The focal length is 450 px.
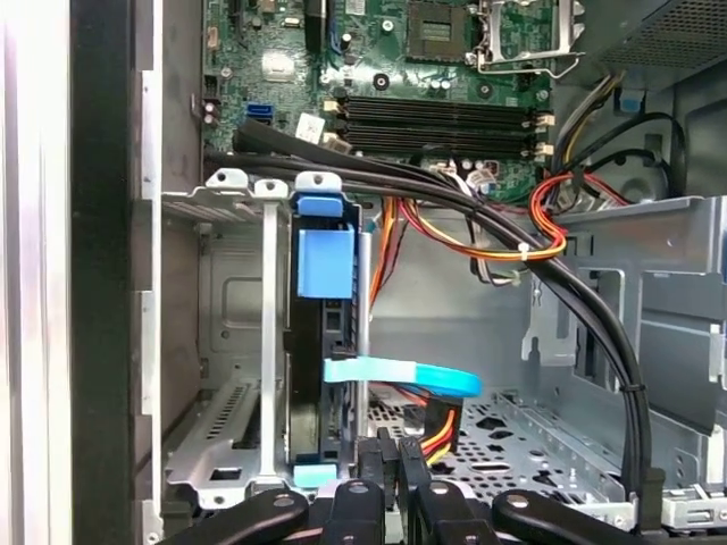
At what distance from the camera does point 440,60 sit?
12.41 inches

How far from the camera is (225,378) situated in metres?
0.322

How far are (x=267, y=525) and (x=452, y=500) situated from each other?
0.042 m

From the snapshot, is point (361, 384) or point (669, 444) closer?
point (361, 384)

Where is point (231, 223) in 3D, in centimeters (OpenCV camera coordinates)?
(-9.4, -3.9, 31.9)

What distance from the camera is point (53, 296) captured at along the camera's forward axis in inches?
12.28

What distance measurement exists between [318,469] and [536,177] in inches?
10.05

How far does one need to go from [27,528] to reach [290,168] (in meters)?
0.319

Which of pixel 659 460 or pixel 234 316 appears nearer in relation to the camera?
pixel 659 460

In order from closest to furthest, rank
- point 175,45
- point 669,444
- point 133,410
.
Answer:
point 133,410 < point 669,444 < point 175,45

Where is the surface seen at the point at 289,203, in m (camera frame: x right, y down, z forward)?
(-0.029, -0.029, 0.177)

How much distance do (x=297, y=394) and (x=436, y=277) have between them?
0.189 meters

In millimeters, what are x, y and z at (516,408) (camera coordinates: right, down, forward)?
(105, 89, 307)

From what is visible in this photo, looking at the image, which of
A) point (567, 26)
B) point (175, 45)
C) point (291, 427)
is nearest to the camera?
point (291, 427)

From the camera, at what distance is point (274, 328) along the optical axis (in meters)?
0.176

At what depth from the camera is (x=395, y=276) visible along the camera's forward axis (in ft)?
1.111

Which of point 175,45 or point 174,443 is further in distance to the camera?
point 175,45

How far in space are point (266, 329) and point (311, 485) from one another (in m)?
0.062

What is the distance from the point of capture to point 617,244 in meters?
0.255

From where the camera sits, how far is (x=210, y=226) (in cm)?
31.8

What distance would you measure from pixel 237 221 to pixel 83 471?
0.199 m

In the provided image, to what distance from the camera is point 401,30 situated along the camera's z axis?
314 millimetres

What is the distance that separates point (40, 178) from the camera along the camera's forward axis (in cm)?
30.8
